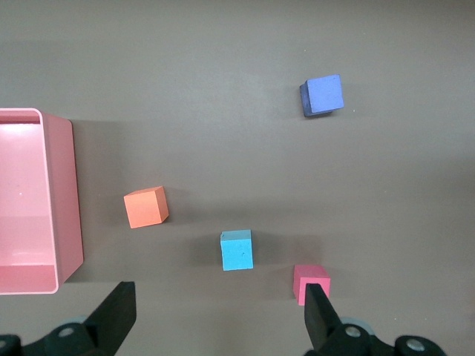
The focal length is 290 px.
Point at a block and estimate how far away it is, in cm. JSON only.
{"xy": [145, 204], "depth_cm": 52.8}
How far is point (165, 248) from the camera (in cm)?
60.2
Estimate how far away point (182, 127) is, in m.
0.571
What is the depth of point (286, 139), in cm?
57.6
